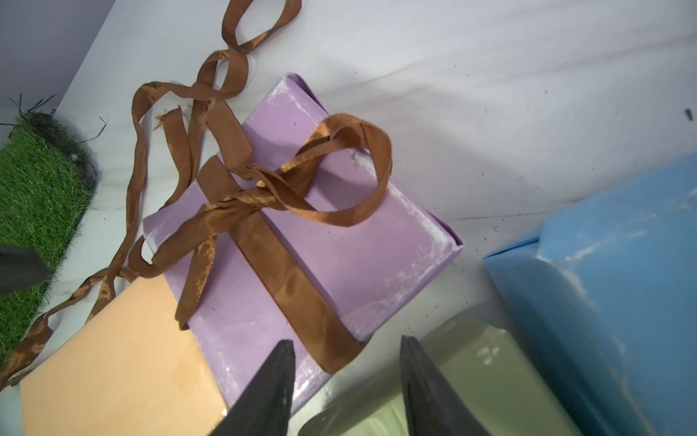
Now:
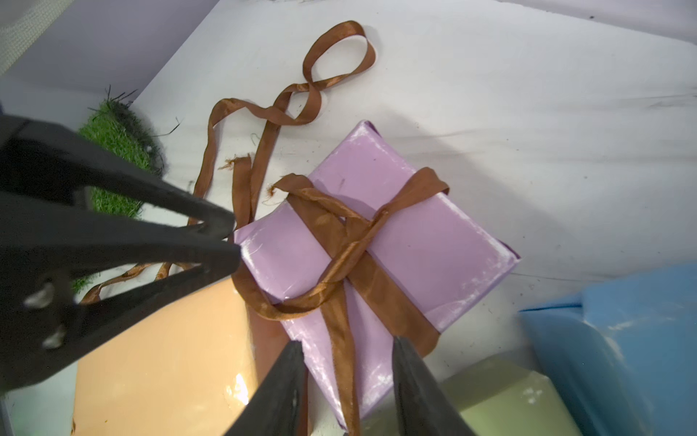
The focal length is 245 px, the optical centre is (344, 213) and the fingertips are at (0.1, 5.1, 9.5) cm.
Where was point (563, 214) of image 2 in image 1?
[525, 138]
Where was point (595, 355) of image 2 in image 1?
[555, 295]
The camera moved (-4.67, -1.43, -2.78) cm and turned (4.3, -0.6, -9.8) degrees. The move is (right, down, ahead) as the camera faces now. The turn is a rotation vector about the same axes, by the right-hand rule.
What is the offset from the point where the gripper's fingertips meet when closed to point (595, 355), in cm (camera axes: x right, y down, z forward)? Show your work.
In image 1: (555, 295)
Lens distortion: small
Corrected for the turn = (555, 295) rotated by (-4.3, 0.6, 9.8) degrees = (547, 354)
Shift in x = 547 − 595 = -48 px
Pixels from centre = 547 − 344 = 203 px
Depth = (focal length × move right − pixels from centre × move ahead) ÷ shift = (245 × (-4.67) − 203 × (-2.78)) ÷ (-48) = (-1144.15 − (-564.34)) ÷ (-48) = -579.81 ÷ (-48) = 12.1 cm
Right of the camera ≈ 12.5 cm
Down from the camera ≈ 6.6 cm
From the fingertips = (right, down, depth) − fingertips = (12.5, 6.6, 12.1) − (0.1, 5.1, 9.5) = (12.4, 1.5, 2.6) cm
Is that point where the fingertips would close? no
